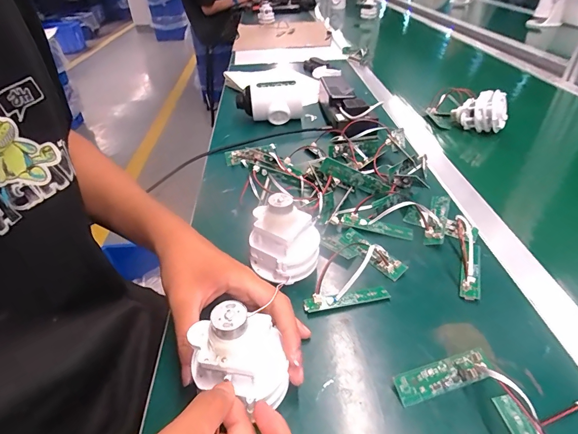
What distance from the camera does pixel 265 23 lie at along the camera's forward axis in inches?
59.18

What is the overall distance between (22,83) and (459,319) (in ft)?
1.27

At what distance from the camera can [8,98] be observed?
8.85 inches

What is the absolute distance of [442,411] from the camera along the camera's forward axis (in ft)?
0.86

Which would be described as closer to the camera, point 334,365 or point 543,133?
point 334,365

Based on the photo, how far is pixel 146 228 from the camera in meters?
0.33

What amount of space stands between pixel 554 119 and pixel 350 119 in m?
0.68

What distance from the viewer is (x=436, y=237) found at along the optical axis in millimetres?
407

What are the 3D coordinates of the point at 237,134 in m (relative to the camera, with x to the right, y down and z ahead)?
(-0.096, -0.153, 0.660)

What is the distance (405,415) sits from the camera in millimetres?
263

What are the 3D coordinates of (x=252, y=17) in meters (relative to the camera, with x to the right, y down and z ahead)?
(-0.185, -1.010, 1.801)

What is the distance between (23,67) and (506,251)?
0.48 m

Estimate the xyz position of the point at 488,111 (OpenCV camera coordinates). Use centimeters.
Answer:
(33.6, -17.8, 60.0)

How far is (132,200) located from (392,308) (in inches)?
10.78

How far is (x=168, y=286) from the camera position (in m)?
0.30

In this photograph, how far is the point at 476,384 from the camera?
281 millimetres

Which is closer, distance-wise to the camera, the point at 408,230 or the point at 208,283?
the point at 208,283

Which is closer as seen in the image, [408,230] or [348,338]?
[348,338]

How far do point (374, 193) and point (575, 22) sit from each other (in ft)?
3.37

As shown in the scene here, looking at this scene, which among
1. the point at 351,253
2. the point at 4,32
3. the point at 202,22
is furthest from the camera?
the point at 202,22

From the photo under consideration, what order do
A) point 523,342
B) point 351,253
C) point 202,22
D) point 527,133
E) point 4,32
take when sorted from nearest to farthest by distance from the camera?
point 4,32
point 523,342
point 351,253
point 527,133
point 202,22

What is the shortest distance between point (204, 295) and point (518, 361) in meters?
0.26

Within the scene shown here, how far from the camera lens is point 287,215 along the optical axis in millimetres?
342
